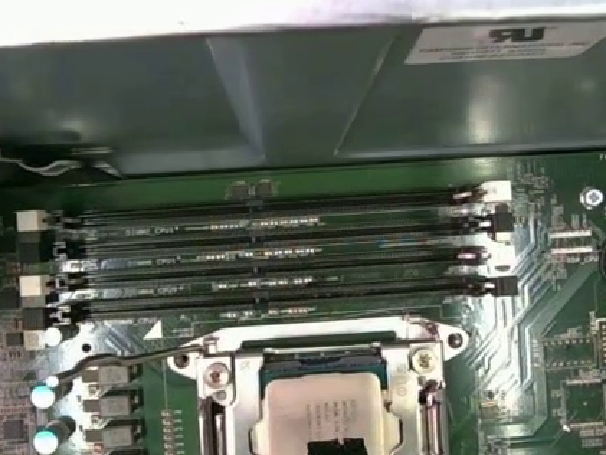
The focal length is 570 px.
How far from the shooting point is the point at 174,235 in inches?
7.63

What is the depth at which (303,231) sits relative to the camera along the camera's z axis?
19.5cm

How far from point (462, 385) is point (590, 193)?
81 millimetres

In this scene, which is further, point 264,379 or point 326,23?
point 264,379

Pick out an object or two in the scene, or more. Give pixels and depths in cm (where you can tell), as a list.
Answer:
- cpu cover (225,426): 18.9 cm
- thin wire locking lever (136,353)

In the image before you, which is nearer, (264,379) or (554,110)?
(554,110)

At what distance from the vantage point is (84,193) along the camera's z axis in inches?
7.64

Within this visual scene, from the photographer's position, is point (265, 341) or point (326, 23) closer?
point (326, 23)

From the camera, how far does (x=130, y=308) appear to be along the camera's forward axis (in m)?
0.19

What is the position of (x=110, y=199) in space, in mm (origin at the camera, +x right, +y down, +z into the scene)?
(-65, -9, 194)

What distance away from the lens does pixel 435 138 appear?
168 mm

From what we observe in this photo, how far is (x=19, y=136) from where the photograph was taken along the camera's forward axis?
0.15m

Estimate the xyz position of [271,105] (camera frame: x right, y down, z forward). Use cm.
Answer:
(-0.7, -2.6, 12.3)

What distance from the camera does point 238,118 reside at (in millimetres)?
134

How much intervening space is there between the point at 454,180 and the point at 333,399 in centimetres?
8.5

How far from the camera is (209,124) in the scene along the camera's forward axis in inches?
5.47

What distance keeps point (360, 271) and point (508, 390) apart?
0.07 metres
